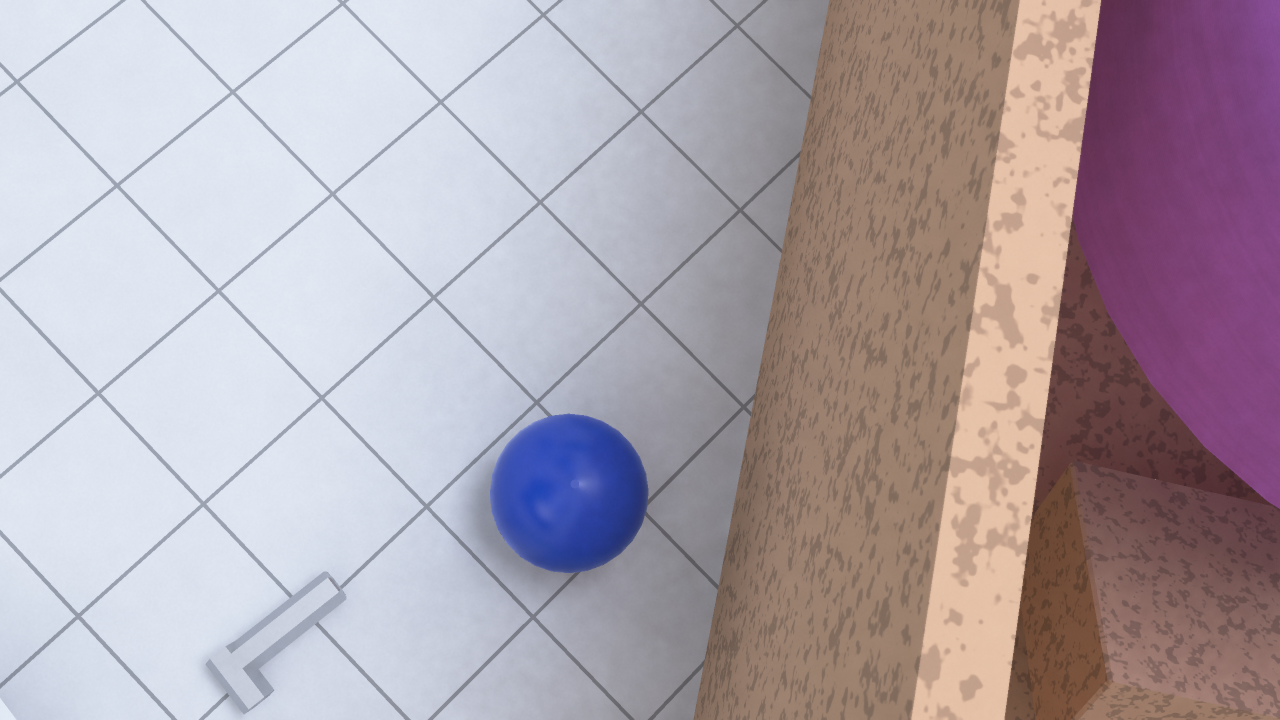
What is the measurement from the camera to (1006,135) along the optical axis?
192mm

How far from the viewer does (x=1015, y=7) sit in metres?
0.20

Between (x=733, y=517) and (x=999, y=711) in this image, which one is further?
(x=733, y=517)

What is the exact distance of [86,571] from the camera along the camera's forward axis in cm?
32.4

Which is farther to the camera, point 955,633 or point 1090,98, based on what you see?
point 1090,98

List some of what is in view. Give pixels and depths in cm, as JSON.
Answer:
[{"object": "ball", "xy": [569, 493], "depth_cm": 30.3}]

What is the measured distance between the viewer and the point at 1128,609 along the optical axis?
295 millimetres

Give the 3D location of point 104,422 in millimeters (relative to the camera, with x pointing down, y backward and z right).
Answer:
(16, -332, -139)

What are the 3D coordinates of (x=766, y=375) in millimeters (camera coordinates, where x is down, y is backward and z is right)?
(4, -343, 34)

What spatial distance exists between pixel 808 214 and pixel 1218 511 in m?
0.13

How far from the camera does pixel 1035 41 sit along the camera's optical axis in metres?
0.20

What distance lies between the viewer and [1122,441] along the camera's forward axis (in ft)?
1.19

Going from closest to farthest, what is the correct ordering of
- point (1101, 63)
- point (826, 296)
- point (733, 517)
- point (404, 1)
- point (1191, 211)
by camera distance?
point (1191, 211) < point (1101, 63) < point (826, 296) < point (733, 517) < point (404, 1)

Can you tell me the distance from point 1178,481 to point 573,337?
0.17 metres

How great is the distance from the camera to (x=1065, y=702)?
11.75 inches

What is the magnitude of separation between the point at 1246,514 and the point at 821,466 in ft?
0.45

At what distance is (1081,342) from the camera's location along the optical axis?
36.6 cm

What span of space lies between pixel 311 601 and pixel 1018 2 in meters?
0.22
